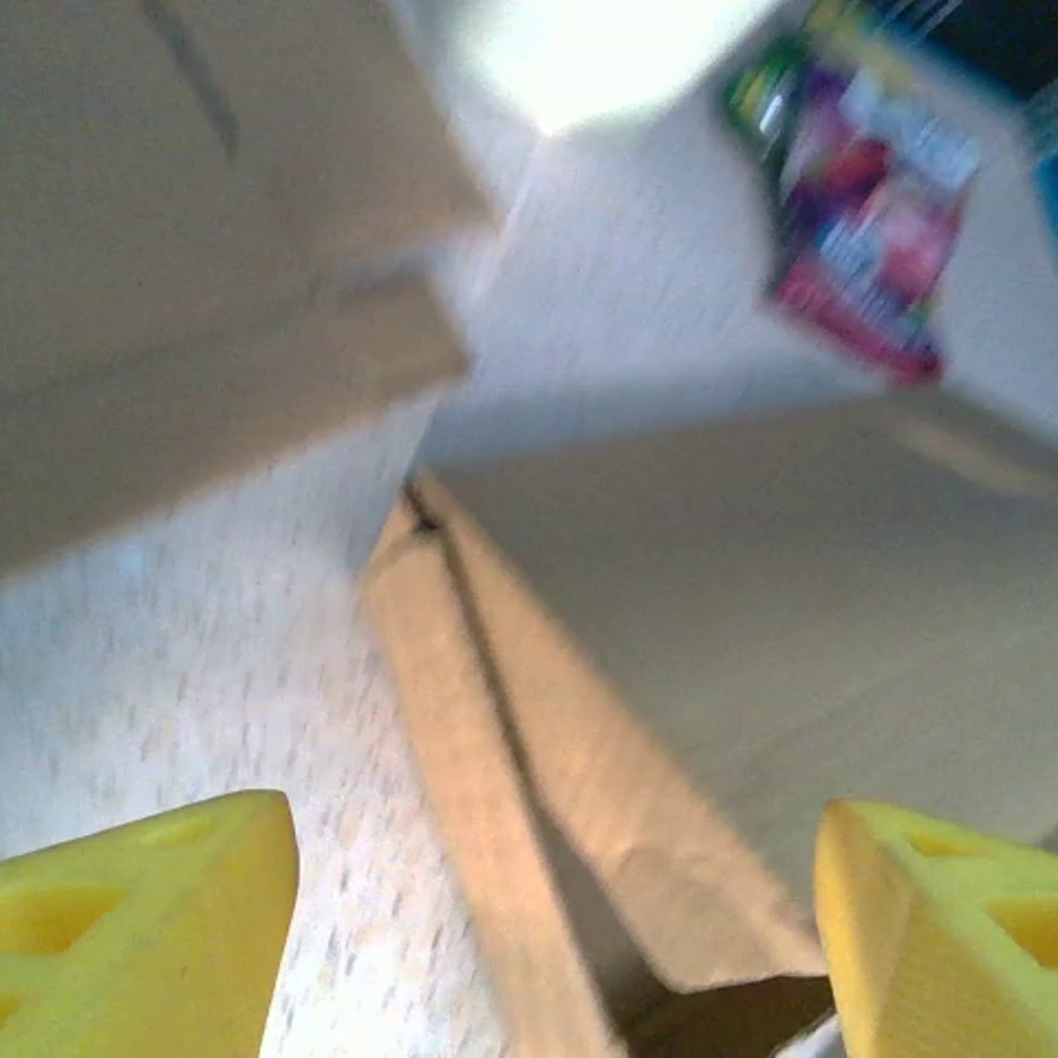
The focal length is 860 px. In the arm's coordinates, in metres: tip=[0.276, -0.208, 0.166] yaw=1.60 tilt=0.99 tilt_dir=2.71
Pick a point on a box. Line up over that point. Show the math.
Box: at (666, 640)
Where the gripper would land: (205, 852)
Gap right in the picture ≈ 0.072 m
Gap up in the picture ≈ 0.046 m
Picture right, in the arm's axes = (cos(yaw), sin(yaw)) = (cos(1.60), sin(1.60)) = (-0.029, 1.000)
Picture up, in the arm's axes = (-sin(yaw), cos(yaw)) = (-1.000, -0.029)
Move = gap right · picture right + gap up · picture up = 0.072 · (-0.029, 1.000) + 0.046 · (-1.000, -0.029) = (-0.048, 0.071) m
Target = tip + move = (0.276, -0.208) + (-0.048, 0.071) = (0.228, -0.137) m
Length of the move = √((-0.048)² + 0.071²) = 0.086 m
Already lined up (within 0.02 m)? 0.086 ≥ 0.02, so no
